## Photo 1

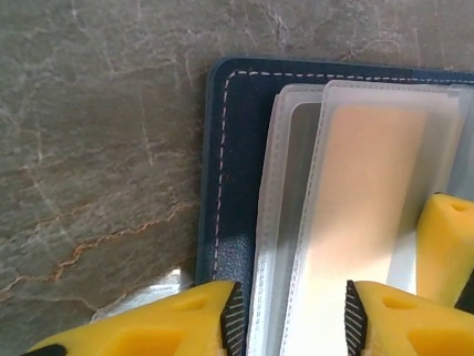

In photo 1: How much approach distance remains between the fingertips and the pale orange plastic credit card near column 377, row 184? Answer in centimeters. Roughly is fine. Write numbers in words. three centimetres
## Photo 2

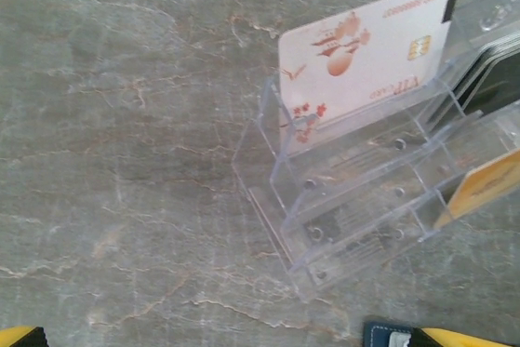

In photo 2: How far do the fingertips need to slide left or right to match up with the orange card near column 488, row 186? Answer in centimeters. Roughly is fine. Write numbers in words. right: seventeen centimetres
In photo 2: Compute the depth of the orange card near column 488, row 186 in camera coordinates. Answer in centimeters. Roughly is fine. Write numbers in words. twenty-three centimetres
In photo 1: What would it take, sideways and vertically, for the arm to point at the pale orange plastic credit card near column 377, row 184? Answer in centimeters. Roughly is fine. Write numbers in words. right: two centimetres, up: one centimetre
